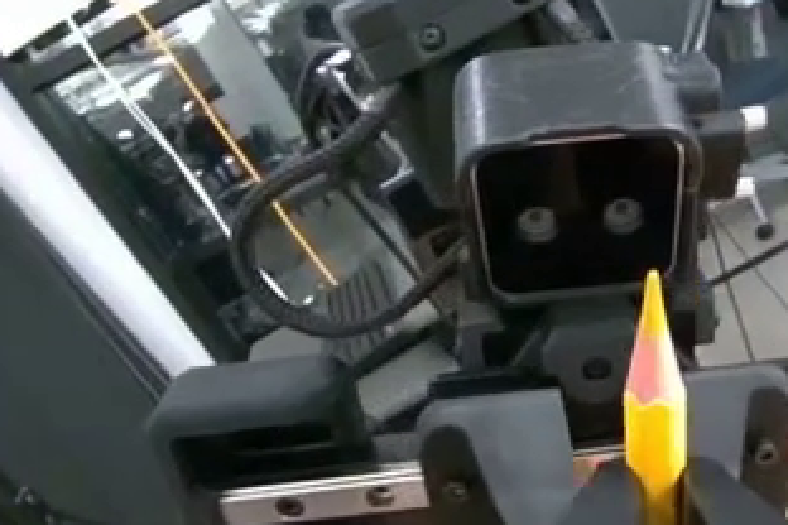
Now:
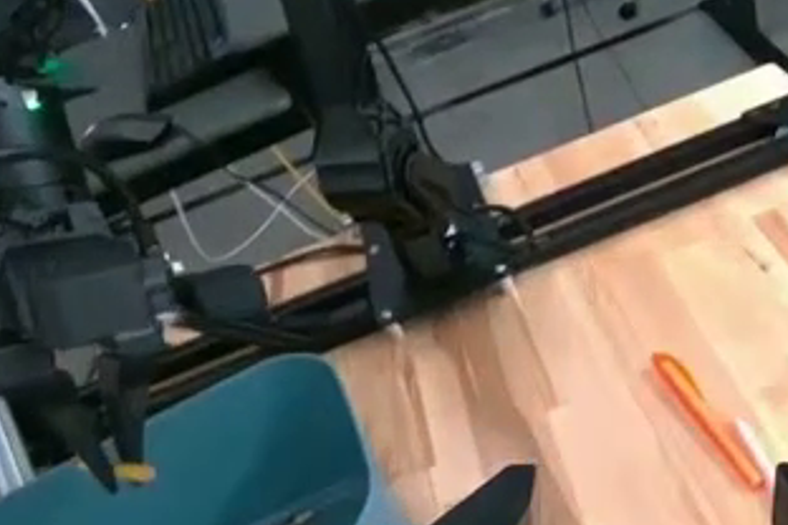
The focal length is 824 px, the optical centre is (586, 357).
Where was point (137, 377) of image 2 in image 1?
moved
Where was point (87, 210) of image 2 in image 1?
moved
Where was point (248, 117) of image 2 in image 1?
[421, 389]
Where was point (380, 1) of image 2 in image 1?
hidden
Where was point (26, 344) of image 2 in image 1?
moved
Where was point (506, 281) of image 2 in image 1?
out of view
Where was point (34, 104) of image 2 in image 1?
moved
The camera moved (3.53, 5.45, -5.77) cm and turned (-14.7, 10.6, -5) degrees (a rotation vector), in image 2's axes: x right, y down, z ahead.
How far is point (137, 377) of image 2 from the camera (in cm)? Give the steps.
In image 1: it moved, so can't triangulate
Estimated depth ~ 41.1 cm
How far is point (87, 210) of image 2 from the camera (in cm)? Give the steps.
In image 1: it moved, so can't triangulate
Estimated depth ~ 38.9 cm
